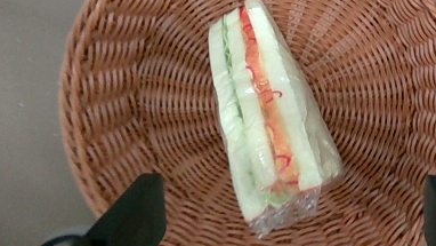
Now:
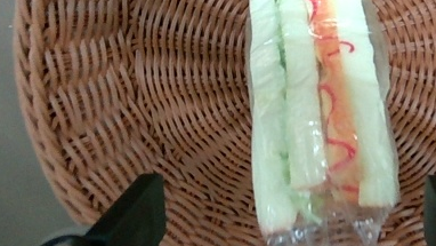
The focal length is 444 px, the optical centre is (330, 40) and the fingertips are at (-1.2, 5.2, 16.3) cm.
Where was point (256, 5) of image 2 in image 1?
[217, 80]
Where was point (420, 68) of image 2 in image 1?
[348, 88]
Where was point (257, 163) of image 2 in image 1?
[235, 180]
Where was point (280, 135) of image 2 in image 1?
[244, 161]
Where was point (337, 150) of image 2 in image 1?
[280, 161]
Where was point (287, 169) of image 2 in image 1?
[253, 180]
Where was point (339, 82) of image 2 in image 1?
[275, 119]
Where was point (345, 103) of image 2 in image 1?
[280, 131]
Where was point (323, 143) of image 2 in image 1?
[272, 159]
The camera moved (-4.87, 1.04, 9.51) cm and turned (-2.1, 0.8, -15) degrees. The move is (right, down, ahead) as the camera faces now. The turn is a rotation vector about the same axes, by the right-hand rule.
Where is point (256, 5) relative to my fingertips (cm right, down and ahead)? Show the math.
In image 1: (217, 80)
Lens distortion: small
Corrected for the turn = (217, 80) rotated by (2.1, -0.8, 15) degrees = (206, 32)
Shift in x = 206 - 256 = -50 px
Pixels from centre = 206 - 330 = -124 px
Depth = (focal length * move right - pixels from centre * move ahead) / shift = (444 * (-4.87) - (-124) * 9.51) / (-50) = (-2162.28 - (-1179.24)) / (-50) = -983.04 / (-50) = 19.7 cm
Right of the camera = (x - centre x) * depth / focal length = (256 - 330) * 19.7 / 444 = -3.3 cm
Down from the camera = (y - centre y) * depth / focal length = (5 - 40) * 19.7 / 444 = -1.6 cm
From the fingertips = (right, down, depth) - fingertips = (-3.3, -1.6, 19.7) - (-1.2, 5.2, 16.3) = (-2.1, -6.8, 3.4) cm
Between the fingers? no
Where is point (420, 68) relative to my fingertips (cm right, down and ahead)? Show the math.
In image 1: (348, 88)
Lens distortion: small
Corrected for the turn = (348, 88) rotated by (2.1, -0.8, 15) degrees = (331, 74)
Shift in x = 331 - 420 = -89 px
Pixels from centre = 331 - 330 = 1 px
Depth = (focal length * move right - pixels from centre * move ahead) / shift = (444 * (-4.87) - 1 * 9.51) / (-89) = (-2162.28 - 9.51) / (-89) = -2171.79 / (-89) = 24.4 cm
Right of the camera = (x - centre x) * depth / focal length = (420 - 330) * 24.4 / 444 = 4.9 cm
Down from the camera = (y - centre y) * depth / focal length = (68 - 40) * 24.4 / 444 = 1.5 cm
From the fingertips = (right, down, depth) - fingertips = (4.9, 1.5, 24.4) - (-1.2, 5.2, 16.3) = (6.1, -3.7, 8.1) cm
Between the fingers? no
